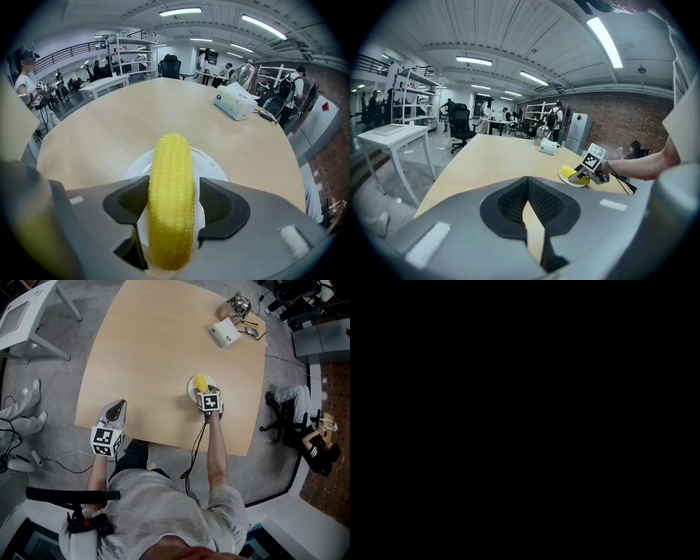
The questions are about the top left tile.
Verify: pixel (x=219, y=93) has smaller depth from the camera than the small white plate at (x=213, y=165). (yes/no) no
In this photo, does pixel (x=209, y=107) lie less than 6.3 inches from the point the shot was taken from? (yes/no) no
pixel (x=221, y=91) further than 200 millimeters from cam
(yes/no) yes
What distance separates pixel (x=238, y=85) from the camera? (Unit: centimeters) 24.7 centimeters
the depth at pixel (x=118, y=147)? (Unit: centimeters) 15.0 centimeters
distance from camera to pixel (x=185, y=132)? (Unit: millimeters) 187 millimeters
